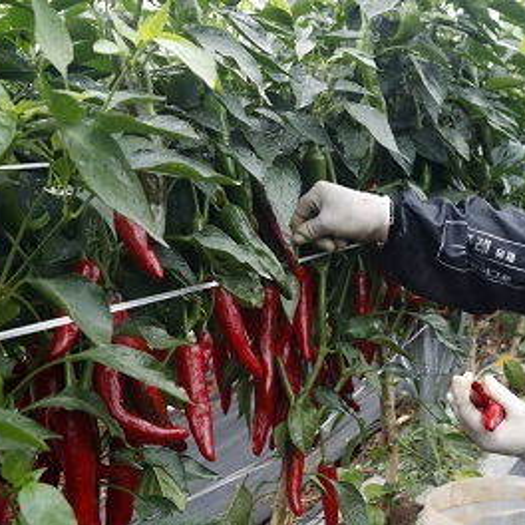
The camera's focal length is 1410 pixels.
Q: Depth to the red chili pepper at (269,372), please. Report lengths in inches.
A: 63.5 in.
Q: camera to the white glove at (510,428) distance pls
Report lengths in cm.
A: 183.3 cm.
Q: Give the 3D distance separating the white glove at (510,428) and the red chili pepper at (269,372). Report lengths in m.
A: 0.366 m.
